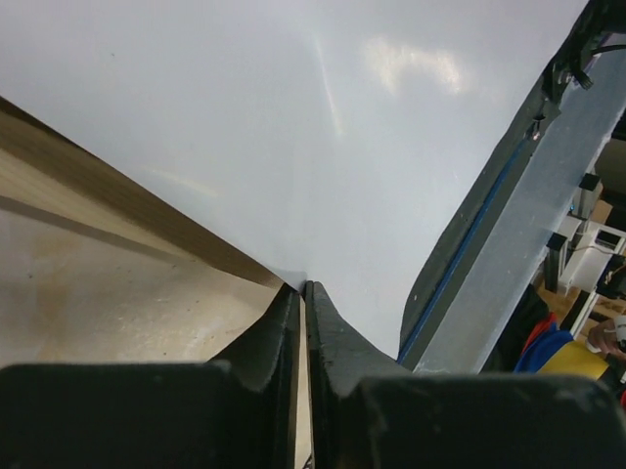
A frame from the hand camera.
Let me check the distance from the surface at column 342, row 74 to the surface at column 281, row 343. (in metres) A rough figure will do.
about 0.11 metres
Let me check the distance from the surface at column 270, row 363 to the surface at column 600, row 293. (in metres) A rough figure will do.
about 1.15 metres
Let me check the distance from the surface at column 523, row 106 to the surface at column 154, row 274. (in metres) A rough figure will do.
about 0.34 metres
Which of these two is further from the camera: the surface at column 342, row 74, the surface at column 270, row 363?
the surface at column 342, row 74
